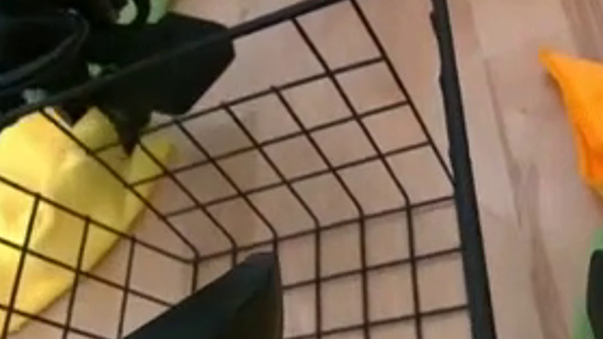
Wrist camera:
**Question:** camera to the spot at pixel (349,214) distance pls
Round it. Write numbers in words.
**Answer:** thirty-eight centimetres

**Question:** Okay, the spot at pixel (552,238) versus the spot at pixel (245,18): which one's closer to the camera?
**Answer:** the spot at pixel (552,238)

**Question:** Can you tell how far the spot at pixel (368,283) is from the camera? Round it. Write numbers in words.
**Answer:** thirty-five centimetres

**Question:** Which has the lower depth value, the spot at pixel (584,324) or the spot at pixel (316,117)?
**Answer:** the spot at pixel (584,324)

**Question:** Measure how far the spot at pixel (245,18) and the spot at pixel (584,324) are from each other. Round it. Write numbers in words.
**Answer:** thirty-two centimetres

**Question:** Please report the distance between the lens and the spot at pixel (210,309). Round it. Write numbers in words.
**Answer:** eight centimetres

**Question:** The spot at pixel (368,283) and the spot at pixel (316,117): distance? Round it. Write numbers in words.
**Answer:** twelve centimetres

